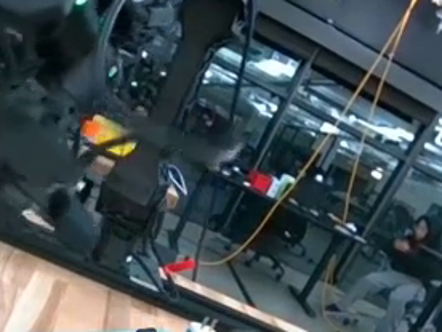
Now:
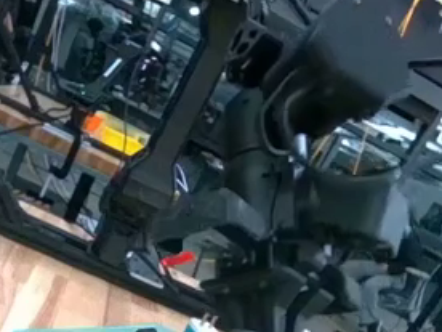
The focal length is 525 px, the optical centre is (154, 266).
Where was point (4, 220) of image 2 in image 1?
[2, 226]
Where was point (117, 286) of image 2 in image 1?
[117, 290]
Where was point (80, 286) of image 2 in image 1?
[80, 291]
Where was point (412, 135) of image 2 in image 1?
[410, 136]
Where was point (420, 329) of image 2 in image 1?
[421, 330]
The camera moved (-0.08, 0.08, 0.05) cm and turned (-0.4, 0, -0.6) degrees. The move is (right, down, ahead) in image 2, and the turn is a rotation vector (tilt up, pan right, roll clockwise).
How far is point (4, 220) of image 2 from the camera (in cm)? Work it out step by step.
In image 1: (2, 226)
Lens distortion: small
With the camera's turn undone = (2, 226) rotated by (0.4, 0, 0.6) degrees = (2, 221)
Disparity in x = 2 - 4 = -2 px, too small to triangulate
Depth ≈ 69.3 cm
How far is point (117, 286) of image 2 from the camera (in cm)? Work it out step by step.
In image 1: (117, 290)
Lens distortion: small
With the camera's turn undone = (117, 290) rotated by (0.4, 0, 0.6) degrees = (117, 286)
Disparity in x = 117 - 117 = 0 px, too small to triangulate
Depth ≈ 71.7 cm
